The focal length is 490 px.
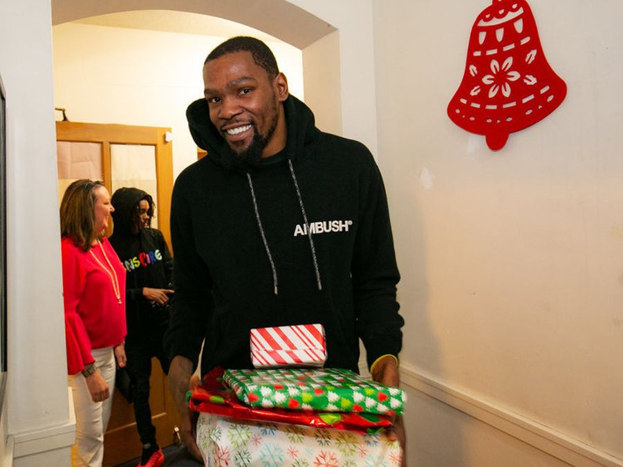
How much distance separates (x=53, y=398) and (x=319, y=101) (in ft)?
5.57

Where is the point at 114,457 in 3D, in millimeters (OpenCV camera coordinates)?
(-1362, 1552, 3403)

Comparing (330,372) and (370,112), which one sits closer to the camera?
(330,372)

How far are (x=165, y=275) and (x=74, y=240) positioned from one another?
79 cm

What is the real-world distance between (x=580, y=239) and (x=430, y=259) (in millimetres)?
670

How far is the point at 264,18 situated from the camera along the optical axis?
2.27 metres

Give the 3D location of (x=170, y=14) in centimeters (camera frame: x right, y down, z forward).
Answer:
(-101, -157, 352)

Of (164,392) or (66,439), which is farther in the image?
(164,392)

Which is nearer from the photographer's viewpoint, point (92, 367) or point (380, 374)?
point (380, 374)

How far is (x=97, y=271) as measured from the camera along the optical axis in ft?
8.43

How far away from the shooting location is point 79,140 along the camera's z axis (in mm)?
3348

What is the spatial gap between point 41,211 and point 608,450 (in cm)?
183

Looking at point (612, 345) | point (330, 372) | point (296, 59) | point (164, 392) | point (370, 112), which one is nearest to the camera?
point (330, 372)

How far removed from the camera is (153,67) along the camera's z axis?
3922 millimetres

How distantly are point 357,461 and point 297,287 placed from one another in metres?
0.53

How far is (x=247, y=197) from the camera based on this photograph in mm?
1346

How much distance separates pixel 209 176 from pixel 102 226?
5.03ft

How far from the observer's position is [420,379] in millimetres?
2088

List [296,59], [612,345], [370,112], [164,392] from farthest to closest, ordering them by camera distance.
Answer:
[296,59], [164,392], [370,112], [612,345]

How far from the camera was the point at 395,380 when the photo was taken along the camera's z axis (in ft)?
3.77

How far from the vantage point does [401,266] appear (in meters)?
2.16

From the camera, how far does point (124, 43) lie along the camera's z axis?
3.81 metres

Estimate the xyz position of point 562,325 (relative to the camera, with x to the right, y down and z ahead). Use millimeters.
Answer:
(750, 274, 1459)
